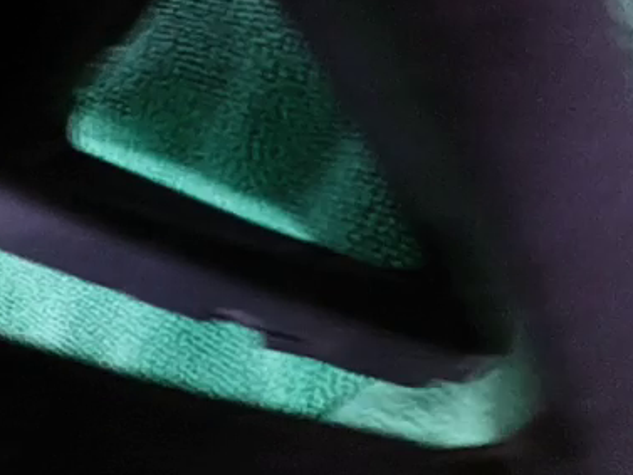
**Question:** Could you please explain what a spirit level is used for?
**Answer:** A spirit level is used to check whether a surface is perfectly horizontal or vertical.

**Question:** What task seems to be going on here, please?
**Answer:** Possibly handling cloth, but it's unclear

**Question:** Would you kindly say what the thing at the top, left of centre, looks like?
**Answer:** Green textured fabric

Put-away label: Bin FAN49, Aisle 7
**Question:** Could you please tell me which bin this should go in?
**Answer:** It should go in bin FAN49.

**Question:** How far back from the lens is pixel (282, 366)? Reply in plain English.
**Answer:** That's 4.0in.

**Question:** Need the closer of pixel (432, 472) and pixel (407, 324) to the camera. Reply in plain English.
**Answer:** Pixel (432, 472), I think.

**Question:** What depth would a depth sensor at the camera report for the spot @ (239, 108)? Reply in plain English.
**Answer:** About 4.0in from the camera.

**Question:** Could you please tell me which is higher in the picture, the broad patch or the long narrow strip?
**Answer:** The broad patch

